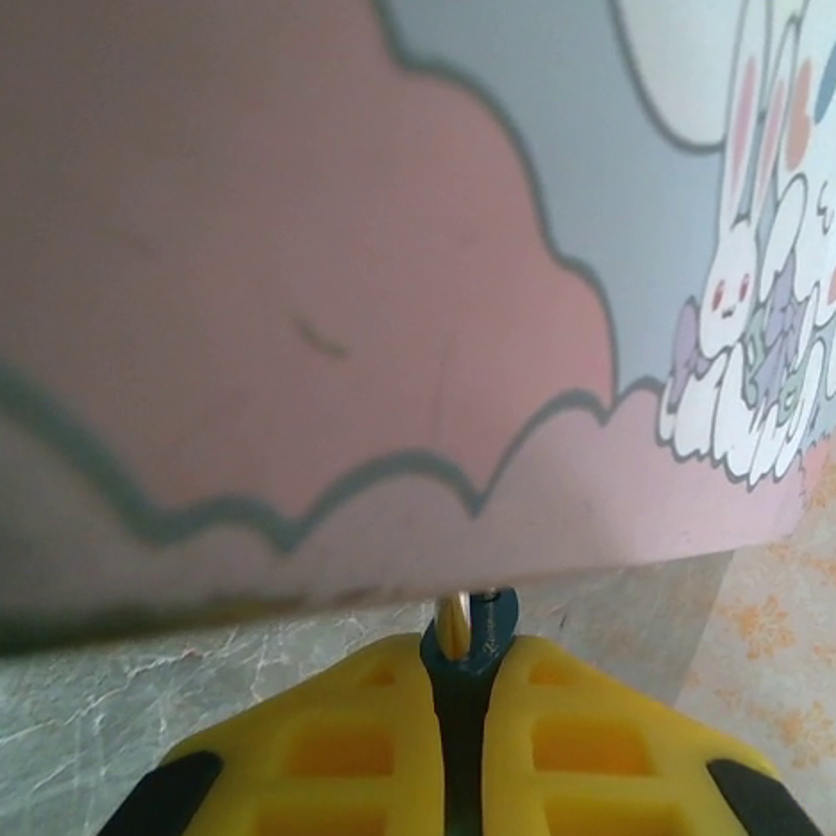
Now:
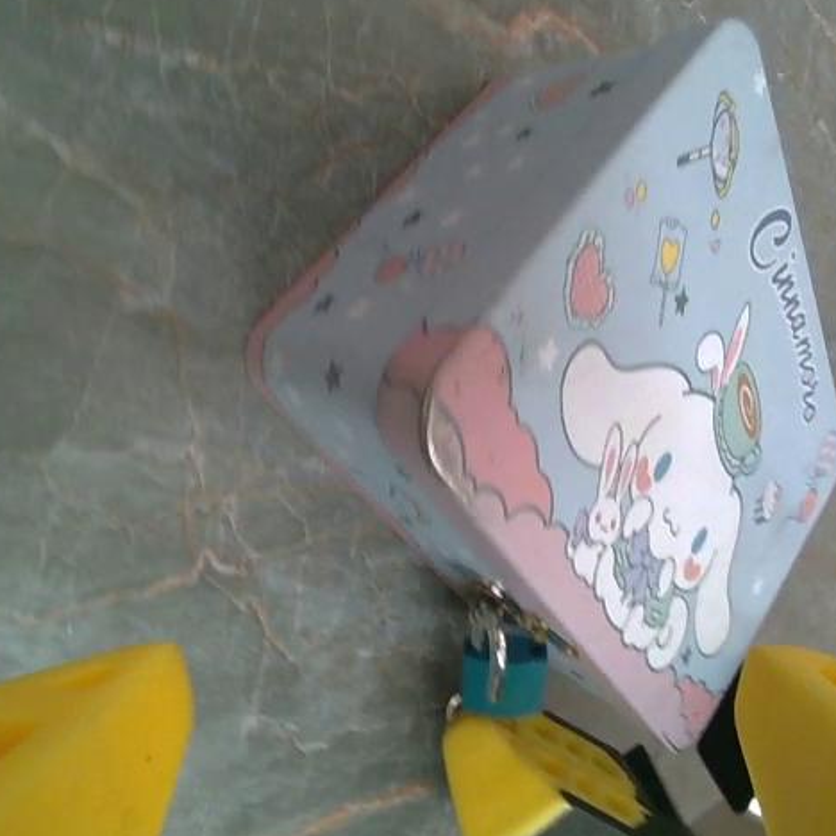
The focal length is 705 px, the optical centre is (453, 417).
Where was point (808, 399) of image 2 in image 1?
out of view
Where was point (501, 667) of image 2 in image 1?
moved
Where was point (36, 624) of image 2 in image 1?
out of view
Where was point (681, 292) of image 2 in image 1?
out of view
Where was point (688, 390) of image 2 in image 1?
out of view
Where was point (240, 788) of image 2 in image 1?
out of view
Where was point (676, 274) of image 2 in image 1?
out of view
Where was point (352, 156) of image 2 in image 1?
out of view
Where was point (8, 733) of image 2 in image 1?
on the gripper
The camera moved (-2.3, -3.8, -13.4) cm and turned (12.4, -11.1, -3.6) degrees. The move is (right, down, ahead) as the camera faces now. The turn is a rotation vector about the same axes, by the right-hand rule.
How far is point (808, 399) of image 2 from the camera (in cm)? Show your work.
In image 1: out of view, so can't triangulate
Estimated depth: about 22.3 cm
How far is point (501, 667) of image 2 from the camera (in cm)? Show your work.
In image 1: it moved, so can't triangulate
Estimated depth: about 19.8 cm
